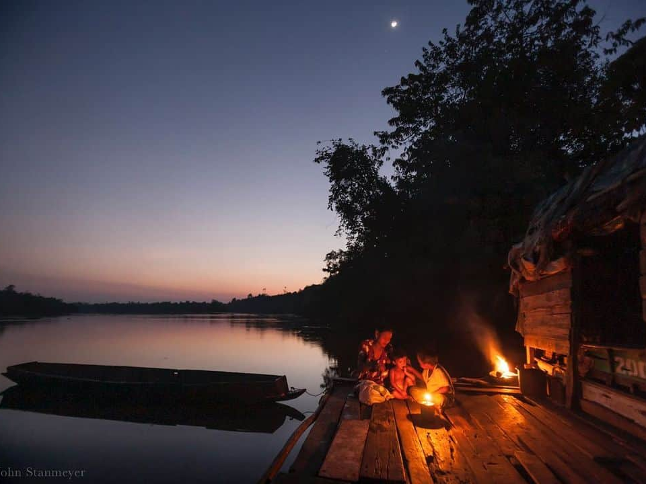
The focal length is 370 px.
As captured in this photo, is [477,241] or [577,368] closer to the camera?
[577,368]

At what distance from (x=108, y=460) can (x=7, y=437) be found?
5.44 m

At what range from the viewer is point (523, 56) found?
15448 mm

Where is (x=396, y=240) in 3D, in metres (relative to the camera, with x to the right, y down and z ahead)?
(5.01, -0.07, 25.31)

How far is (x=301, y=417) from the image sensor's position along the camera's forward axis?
16.4m

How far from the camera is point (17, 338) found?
54967 millimetres

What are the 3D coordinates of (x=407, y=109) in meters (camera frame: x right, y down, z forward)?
(4.11, -6.40, 17.93)

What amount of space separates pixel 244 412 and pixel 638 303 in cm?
1380

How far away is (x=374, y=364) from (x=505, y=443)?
4411 millimetres

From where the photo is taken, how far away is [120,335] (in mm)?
64466

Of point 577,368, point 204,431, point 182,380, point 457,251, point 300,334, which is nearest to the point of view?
point 577,368

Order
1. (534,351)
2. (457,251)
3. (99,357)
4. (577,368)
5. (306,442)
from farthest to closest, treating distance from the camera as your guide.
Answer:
(99,357) > (457,251) > (534,351) > (577,368) > (306,442)

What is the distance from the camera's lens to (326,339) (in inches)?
2142

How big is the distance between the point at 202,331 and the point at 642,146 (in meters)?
77.0

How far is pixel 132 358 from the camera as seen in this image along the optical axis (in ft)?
122

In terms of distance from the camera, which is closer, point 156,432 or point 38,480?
point 38,480

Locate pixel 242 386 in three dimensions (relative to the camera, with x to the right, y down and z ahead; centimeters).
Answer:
(-312, 566, 1464)

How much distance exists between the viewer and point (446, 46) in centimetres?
1710

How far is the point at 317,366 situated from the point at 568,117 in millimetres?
25304

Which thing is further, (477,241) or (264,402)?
(477,241)

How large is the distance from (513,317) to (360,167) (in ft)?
42.1

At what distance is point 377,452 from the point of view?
4.84m

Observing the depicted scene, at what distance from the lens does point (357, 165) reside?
24053 millimetres
